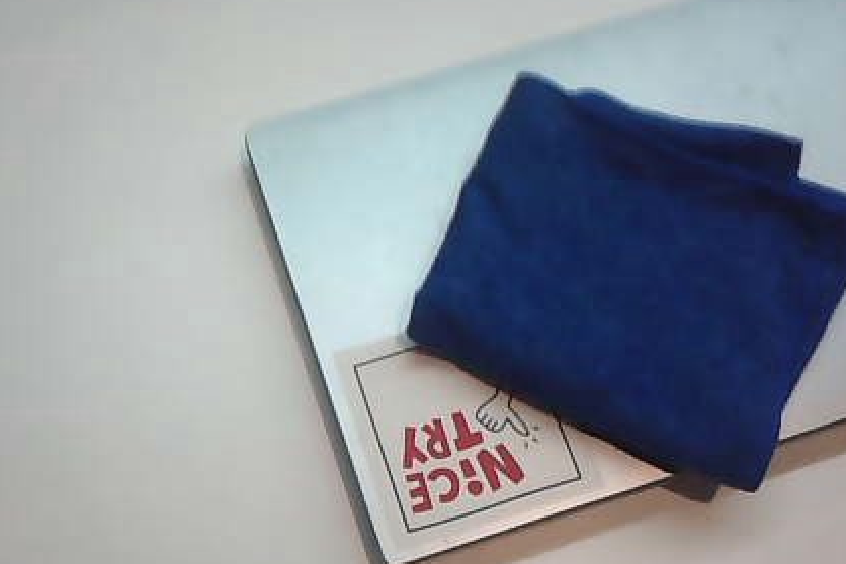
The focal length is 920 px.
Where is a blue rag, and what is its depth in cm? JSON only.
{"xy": [644, 271], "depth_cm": 40.3}
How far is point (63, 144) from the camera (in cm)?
48.4
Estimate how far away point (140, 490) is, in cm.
40.8
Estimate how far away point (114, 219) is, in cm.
46.5
